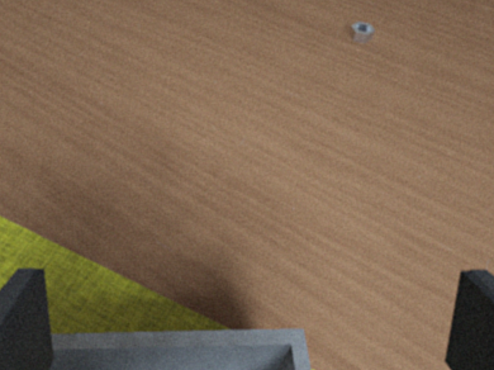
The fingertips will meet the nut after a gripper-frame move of 142 millimeters to the right, 44 millimeters up and 364 millimeters forward.
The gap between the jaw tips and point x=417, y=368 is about 202 millimeters.
